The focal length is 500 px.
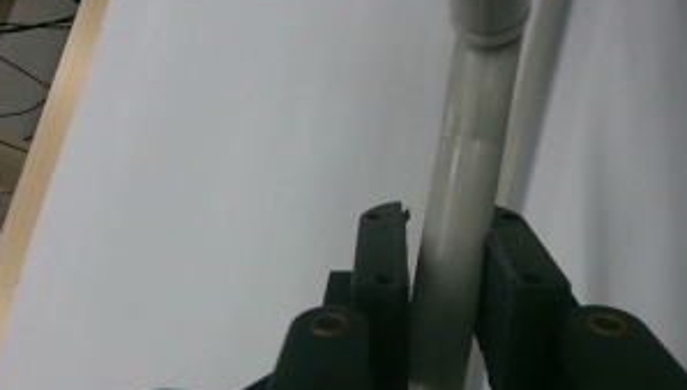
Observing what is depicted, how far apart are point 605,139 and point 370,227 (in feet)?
0.391

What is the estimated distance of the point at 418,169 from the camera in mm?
213

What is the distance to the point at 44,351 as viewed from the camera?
12.33 inches

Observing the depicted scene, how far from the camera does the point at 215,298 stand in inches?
9.94

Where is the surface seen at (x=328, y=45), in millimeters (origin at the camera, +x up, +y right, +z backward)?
(80, -7, -271)

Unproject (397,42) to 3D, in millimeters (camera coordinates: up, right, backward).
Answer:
(74, 27, -245)

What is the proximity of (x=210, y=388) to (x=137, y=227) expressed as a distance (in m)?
0.116

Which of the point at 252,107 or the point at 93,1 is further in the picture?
the point at 93,1

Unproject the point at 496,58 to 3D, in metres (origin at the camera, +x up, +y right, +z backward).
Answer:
(0.025, 0.028, -0.090)

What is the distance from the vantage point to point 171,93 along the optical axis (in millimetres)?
335

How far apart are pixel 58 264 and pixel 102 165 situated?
0.226 feet

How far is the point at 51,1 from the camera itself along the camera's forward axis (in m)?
1.527

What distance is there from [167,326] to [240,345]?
0.052m

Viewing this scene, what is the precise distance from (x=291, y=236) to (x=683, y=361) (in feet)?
0.540

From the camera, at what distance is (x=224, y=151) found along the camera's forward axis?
287 mm

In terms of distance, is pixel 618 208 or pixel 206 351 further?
pixel 206 351

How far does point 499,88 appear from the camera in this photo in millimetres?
91

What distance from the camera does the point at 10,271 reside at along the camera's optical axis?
1.323 feet

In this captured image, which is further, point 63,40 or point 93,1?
point 63,40

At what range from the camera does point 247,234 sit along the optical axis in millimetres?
256

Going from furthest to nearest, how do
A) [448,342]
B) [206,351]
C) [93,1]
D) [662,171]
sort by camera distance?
1. [93,1]
2. [206,351]
3. [662,171]
4. [448,342]

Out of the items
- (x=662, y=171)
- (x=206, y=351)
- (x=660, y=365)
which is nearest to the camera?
(x=660, y=365)

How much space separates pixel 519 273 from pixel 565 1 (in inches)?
6.65
